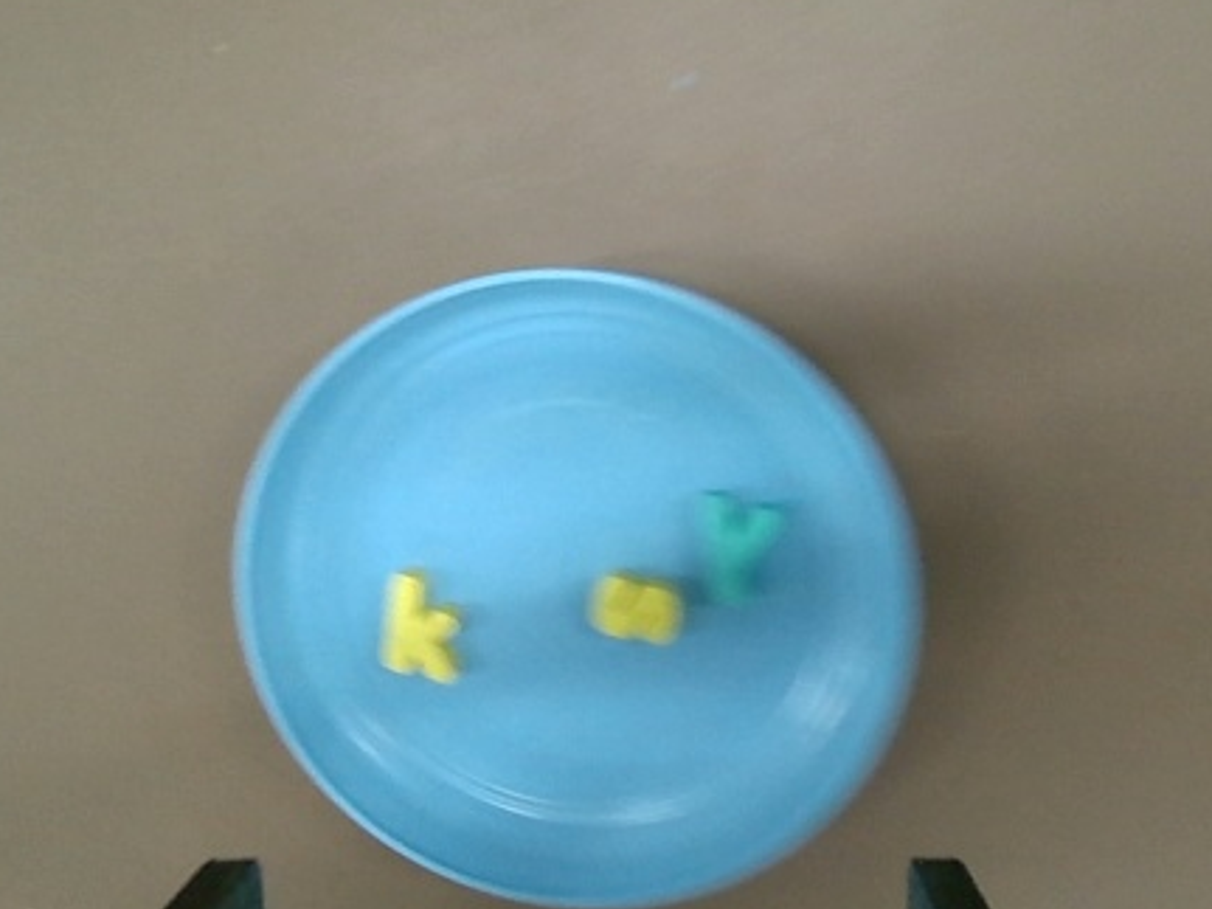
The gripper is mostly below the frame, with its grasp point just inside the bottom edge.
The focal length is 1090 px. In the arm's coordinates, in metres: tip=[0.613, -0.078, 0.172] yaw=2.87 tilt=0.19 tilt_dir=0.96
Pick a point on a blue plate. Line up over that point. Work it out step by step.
Blue plate: pixel (516, 443)
Where the gripper would land: (660, 526)
Gap right in the image ≈ -0.042 m
Gap up in the image ≈ 0.026 m
Image right, in the arm's axes = (cos(yaw), sin(yaw)) = (cos(2.87), sin(2.87)) = (-0.963, 0.268)
Image up, in the arm's axes = (-sin(yaw), cos(yaw)) = (-0.268, -0.963)
Move = gap right × image right + gap up × image up = -0.042 × (-0.963, 0.268) + 0.026 × (-0.268, -0.963) = (0.033, -0.036) m
New position = tip + move = (0.613, -0.078) + (0.033, -0.036) = (0.646, -0.114) m
Distance to move = √(0.033² + (-0.036)²) = 0.049 m
Lined up already (within 0.02 m)? 0.049 ≥ 0.02, so no
